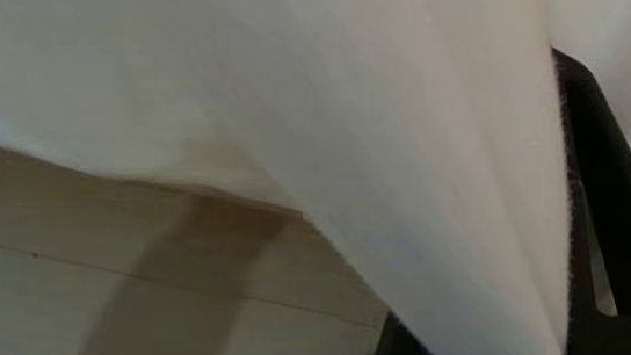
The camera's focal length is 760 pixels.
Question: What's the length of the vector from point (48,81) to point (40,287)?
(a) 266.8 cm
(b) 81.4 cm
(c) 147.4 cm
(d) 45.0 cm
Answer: (d)

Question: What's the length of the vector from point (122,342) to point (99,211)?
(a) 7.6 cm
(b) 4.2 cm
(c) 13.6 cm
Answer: (c)

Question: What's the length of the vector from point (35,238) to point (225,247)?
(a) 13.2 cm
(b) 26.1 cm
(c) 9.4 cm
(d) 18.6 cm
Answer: (d)

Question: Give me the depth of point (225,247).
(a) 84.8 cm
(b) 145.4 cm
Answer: (a)

